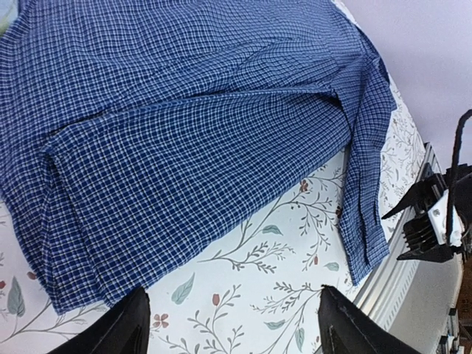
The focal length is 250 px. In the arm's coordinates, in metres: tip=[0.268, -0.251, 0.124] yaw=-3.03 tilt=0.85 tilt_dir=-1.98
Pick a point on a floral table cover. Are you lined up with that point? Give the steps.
Floral table cover: pixel (245, 298)
Spot straight below the gripper: (172, 272)
Gap right in the image ≈ 0.080 m
Gap up in the image ≈ -0.033 m
Image right, in the arm's axes = (cos(yaw), sin(yaw)) = (cos(-3.03), sin(-3.03)) = (-0.994, -0.111)
Image up, in the arm's axes = (-sin(yaw), cos(yaw)) = (0.111, -0.994)
Move = gap right * image right + gap up * image up = 0.080 * (-0.994, -0.111) + (-0.033) * (0.111, -0.994) = (-0.083, 0.024) m
New position = tip + move = (0.268, -0.251) + (-0.083, 0.024) = (0.185, -0.227) m
Length of the move = sqrt((-0.083)^2 + 0.024^2) = 0.086 m
Lined up (within 0.02 m)? 0.086 >= 0.02, so no
